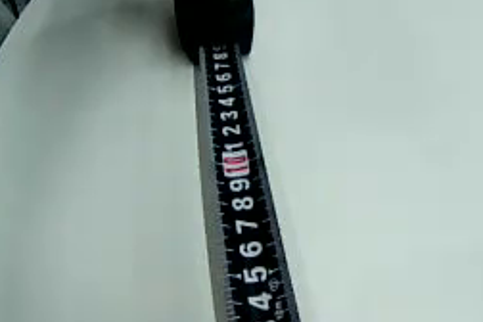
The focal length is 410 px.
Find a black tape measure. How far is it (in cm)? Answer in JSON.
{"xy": [252, 286], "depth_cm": 13.6}
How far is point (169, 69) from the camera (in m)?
0.223
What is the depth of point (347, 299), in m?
0.140
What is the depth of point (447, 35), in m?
0.244
